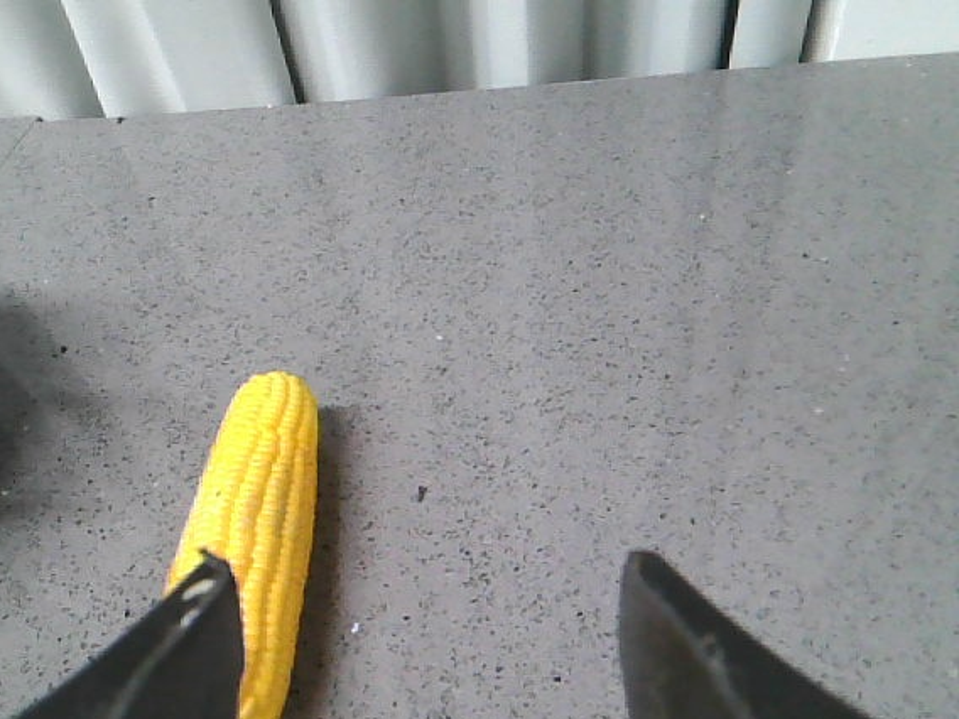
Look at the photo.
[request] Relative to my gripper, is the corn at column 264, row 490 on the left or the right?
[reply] Relative to the gripper, the corn at column 264, row 490 is on the left.
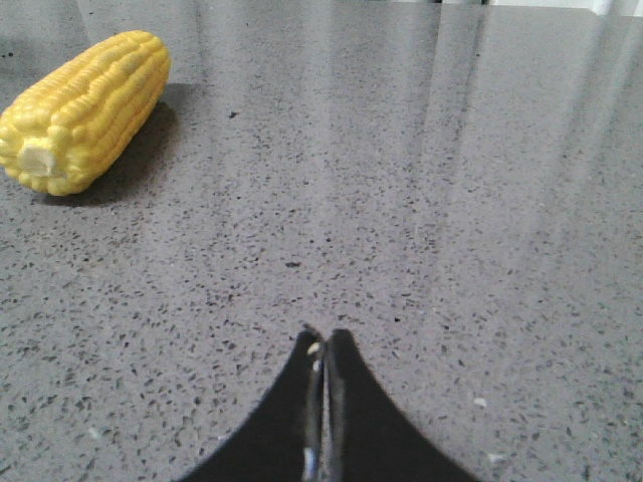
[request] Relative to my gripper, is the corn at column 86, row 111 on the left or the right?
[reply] Relative to the gripper, the corn at column 86, row 111 is on the left.
